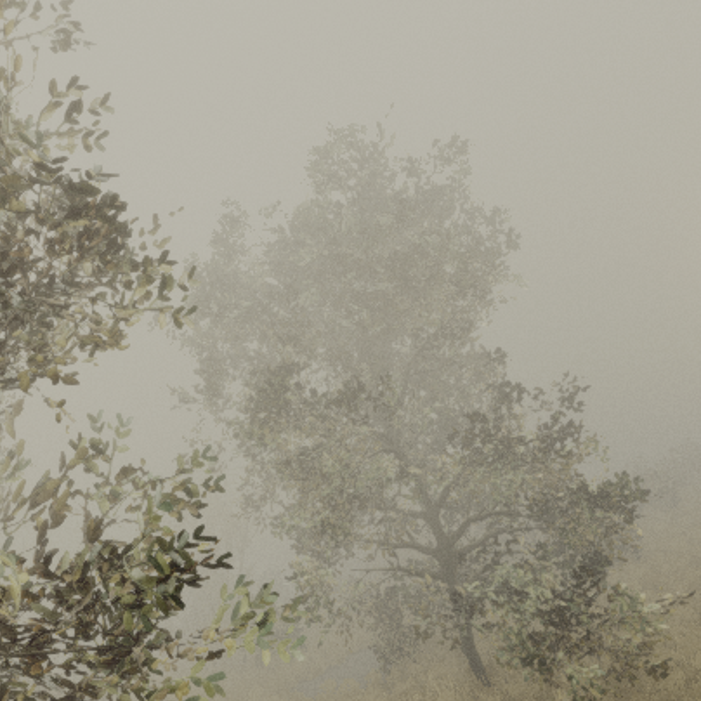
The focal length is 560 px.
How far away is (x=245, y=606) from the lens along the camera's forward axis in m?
5.24

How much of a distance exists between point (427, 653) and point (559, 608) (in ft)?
35.5

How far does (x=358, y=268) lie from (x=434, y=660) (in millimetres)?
14008

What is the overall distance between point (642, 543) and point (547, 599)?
1661 cm

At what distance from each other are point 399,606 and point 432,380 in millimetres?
8609

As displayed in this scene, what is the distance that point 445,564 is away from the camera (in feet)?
54.3

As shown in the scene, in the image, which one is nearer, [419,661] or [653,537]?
[419,661]

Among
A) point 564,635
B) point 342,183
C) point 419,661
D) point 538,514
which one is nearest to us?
point 564,635

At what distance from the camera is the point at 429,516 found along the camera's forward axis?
55.4 feet

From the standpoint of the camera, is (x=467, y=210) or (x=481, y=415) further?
(x=467, y=210)

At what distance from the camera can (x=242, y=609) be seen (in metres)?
5.23

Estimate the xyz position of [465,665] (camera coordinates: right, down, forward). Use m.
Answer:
(3.38, 9.50, 18.51)

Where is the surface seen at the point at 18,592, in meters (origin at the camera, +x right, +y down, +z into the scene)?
(-2.51, 1.79, 4.12)

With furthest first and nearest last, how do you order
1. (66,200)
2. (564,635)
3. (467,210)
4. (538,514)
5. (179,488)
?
(467,210) > (538,514) > (564,635) > (179,488) > (66,200)

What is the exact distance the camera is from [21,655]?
16.1 feet

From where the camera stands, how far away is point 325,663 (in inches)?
987

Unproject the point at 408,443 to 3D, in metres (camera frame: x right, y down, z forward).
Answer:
(1.58, 2.60, 16.85)

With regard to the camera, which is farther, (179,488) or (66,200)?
(179,488)

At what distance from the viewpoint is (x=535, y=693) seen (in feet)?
47.6

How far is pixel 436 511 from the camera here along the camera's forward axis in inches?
661

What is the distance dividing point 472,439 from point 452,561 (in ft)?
14.5
